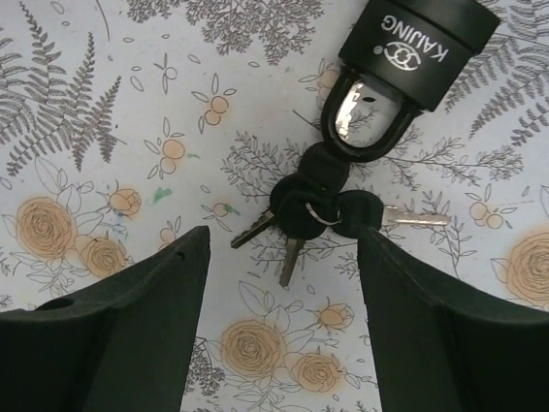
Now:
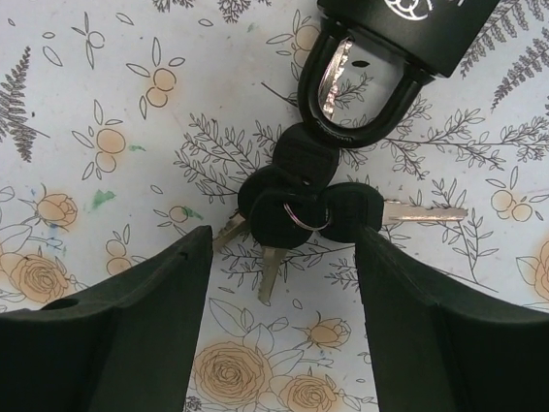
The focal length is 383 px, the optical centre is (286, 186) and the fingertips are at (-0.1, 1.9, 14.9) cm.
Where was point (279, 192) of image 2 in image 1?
[302, 193]
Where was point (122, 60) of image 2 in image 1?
[189, 89]
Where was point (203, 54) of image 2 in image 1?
[250, 87]
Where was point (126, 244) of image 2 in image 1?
[176, 232]
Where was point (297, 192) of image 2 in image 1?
[316, 193]
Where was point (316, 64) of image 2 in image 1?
[335, 98]
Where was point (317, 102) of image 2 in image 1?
[335, 126]
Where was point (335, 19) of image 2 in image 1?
[350, 67]
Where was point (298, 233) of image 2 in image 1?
[315, 226]
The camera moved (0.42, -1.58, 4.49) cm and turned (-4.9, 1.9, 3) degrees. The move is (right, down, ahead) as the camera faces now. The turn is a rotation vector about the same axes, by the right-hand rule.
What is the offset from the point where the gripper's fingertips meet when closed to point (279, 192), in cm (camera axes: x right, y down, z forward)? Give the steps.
Match in image 1: (302, 193)
Lens distortion: small
Corrected for the turn = (302, 193) rotated by (4.9, -1.9, -3) degrees = (289, 160)
Shift in y = 160 - 192 = -32 px
Pixels from centre = 160 - 186 = -26 px
Depth = (focal length · move down - pixels from centre · move ahead) / shift = (383 · (-1.58) - (-26) · 4.49) / (-32) = (-605.14 - (-116.74)) / (-32) = -488.4 / (-32) = 15.3 cm
Right of the camera = (x - centre x) · depth / focal length = (279 - 286) · 15.3 / 383 = -0.3 cm
Down from the camera = (y - centre y) · depth / focal length = (192 - 186) · 15.3 / 383 = 0.2 cm
From the fingertips = (right, down, depth) - fingertips = (-0.3, 0.2, 15.3) - (-0.1, 1.9, 14.9) = (-0.2, -1.7, 0.4) cm
Between the fingers? maybe
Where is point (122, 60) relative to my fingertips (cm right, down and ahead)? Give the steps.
Match in image 1: (189, 89)
Lens distortion: small
Corrected for the turn = (189, 89) rotated by (4.9, -1.9, -3) degrees = (167, 58)
Shift in x = 167 - 122 = 45 px
Pixels from centre = 167 - 286 = -119 px
Depth = (focal length · move right - pixels from centre · move ahead) / shift = (383 · 0.42 - (-119) · 4.49) / 45 = (160.86 - (-534.31)) / 45 = 695.17 / 45 = 15.4 cm
Right of the camera = (x - centre x) · depth / focal length = (122 - 286) · 15.4 / 383 = -6.6 cm
Down from the camera = (y - centre y) · depth / focal length = (60 - 186) · 15.4 / 383 = -5.1 cm
From the fingertips = (right, down, depth) - fingertips = (-6.6, -5.1, 15.4) - (-0.1, 1.9, 14.9) = (-6.5, -7.0, 0.5) cm
Between the fingers? no
